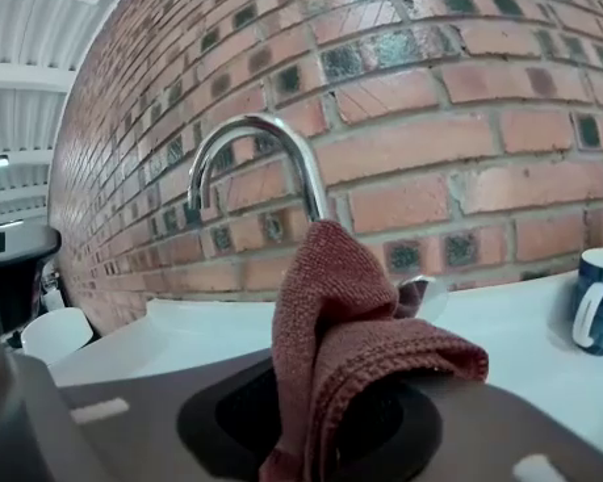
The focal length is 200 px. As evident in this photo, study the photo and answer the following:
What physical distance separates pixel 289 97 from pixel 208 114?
5.89 inches

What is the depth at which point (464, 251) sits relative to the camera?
0.589 feet

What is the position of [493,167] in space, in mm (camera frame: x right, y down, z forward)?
(202, -82, 151)

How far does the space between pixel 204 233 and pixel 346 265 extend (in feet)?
1.040

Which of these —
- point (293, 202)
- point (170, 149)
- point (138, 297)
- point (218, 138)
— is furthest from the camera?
point (138, 297)

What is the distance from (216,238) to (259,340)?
17.8cm

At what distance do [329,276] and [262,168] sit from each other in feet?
0.751

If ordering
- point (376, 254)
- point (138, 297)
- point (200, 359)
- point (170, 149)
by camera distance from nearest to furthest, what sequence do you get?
1. point (376, 254)
2. point (200, 359)
3. point (170, 149)
4. point (138, 297)

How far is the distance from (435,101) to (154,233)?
54.9cm

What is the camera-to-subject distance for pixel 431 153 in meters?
0.177

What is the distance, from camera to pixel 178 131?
32.0cm

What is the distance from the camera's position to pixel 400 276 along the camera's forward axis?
0.703 ft

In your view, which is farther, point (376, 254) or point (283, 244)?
point (283, 244)

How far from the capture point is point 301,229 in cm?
25.6

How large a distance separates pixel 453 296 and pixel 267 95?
0.351 meters

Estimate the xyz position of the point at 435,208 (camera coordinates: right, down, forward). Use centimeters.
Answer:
(14.4, -3.7, 18.6)

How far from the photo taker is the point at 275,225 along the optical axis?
27.0cm

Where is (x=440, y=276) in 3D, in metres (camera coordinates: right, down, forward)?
(0.160, 0.040, 0.195)

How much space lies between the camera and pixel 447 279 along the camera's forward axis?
0.192 m

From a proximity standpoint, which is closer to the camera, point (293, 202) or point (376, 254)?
point (376, 254)

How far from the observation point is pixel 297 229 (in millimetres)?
258

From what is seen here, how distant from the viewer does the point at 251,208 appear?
28.0 centimetres
